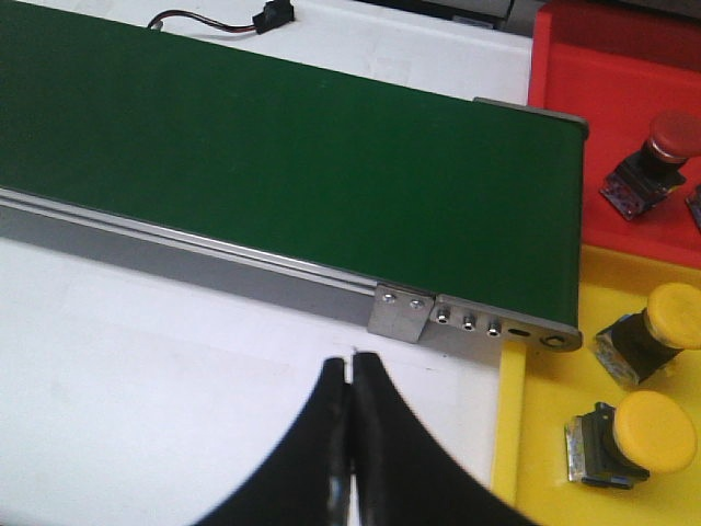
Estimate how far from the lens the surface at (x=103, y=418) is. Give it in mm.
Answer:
about 321 mm
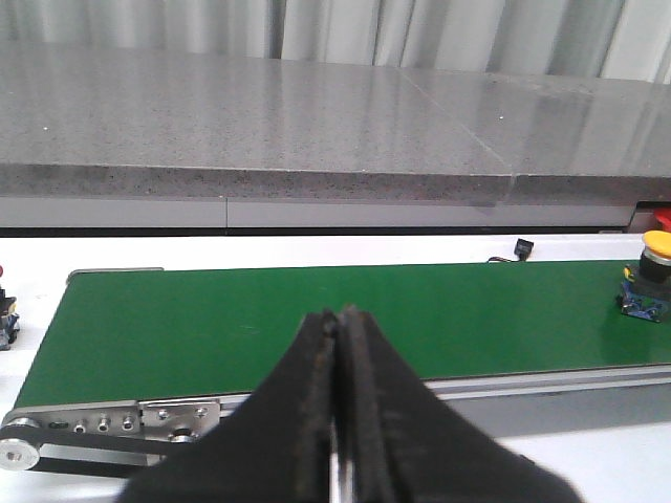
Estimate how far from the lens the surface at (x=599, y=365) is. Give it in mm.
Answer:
about 403 mm
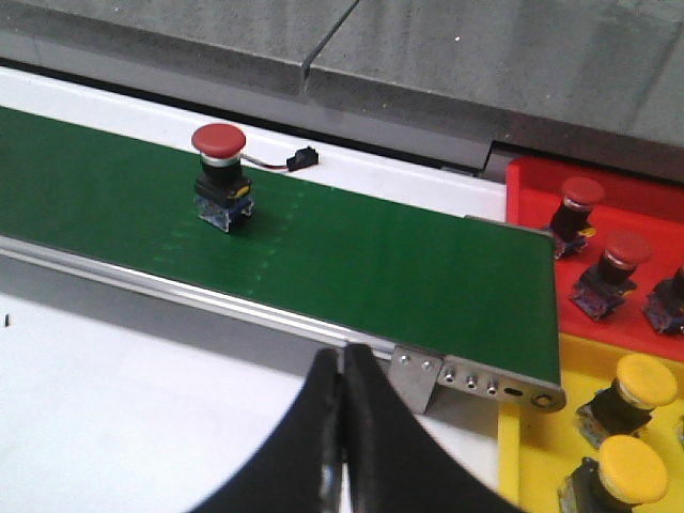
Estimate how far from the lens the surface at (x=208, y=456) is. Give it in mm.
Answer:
about 355 mm
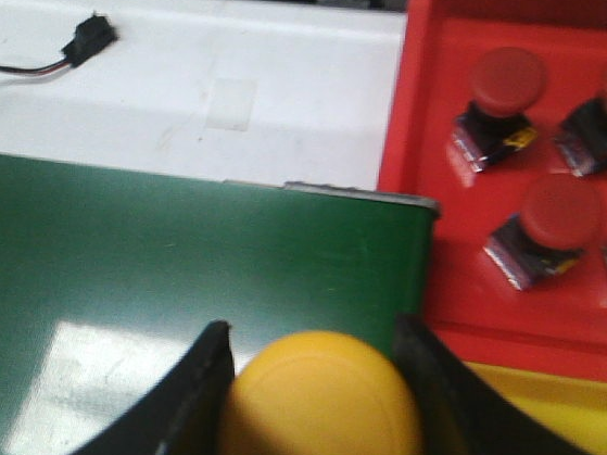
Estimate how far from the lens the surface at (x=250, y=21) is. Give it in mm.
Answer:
about 399 mm
